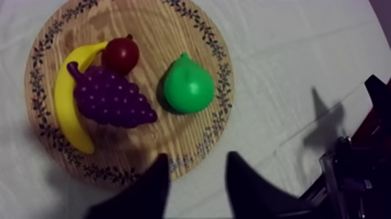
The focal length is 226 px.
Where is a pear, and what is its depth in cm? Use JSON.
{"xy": [186, 86], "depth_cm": 28.5}
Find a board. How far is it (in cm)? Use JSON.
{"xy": [146, 35], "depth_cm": 33.7}
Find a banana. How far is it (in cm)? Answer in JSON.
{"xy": [67, 105], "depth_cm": 25.3}
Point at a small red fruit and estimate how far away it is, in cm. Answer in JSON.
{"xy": [120, 54], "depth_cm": 27.5}
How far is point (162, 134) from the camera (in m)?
0.330
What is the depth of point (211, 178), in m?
0.349
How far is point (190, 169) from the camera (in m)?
0.330
